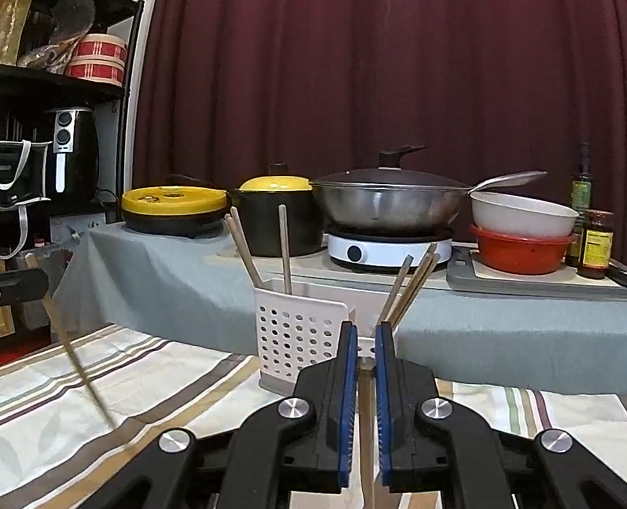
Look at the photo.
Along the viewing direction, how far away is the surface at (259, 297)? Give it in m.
0.498 m

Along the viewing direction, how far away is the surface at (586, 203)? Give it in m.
0.633 m

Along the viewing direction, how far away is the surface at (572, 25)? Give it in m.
0.774 m

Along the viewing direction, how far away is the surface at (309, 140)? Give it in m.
1.187 m

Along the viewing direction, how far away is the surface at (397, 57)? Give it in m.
0.999 m

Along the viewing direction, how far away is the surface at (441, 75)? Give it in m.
0.962 m

